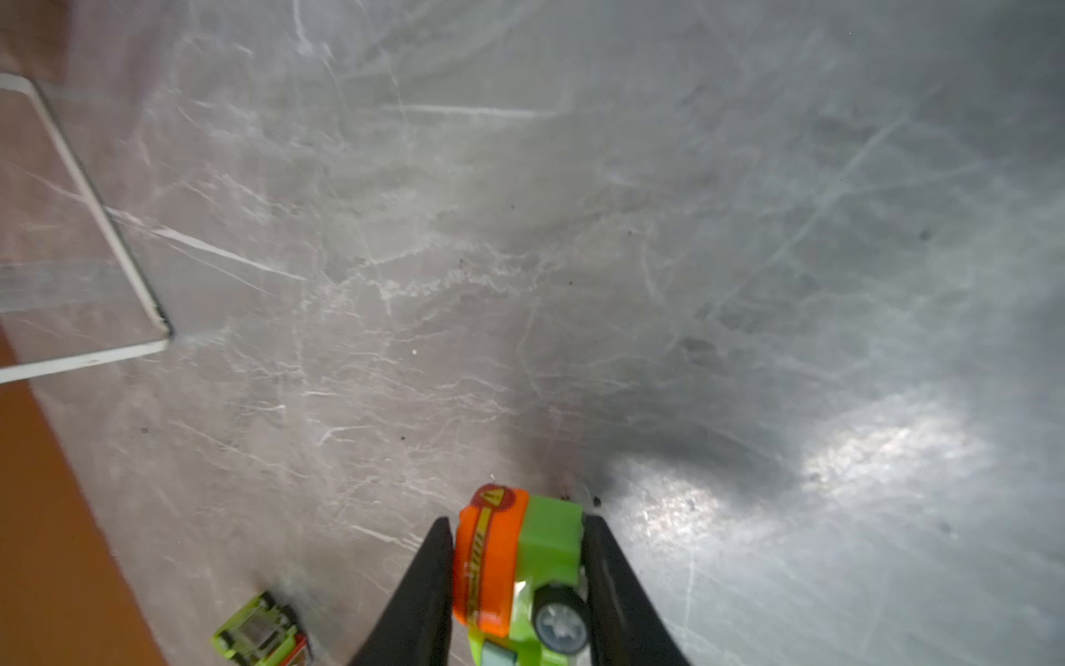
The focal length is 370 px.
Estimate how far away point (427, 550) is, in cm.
8.1
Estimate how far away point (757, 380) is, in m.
0.092
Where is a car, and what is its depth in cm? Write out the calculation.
Position in the image: (260, 636)
Edges: (219, 628), (300, 628)
Size in the image = 300 - 219 = 81 px
True size ≈ 4.8 cm
Depth = focal length * true size / size in the image = 370 * 4.8 / 81 = 21.9 cm
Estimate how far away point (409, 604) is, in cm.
6.6
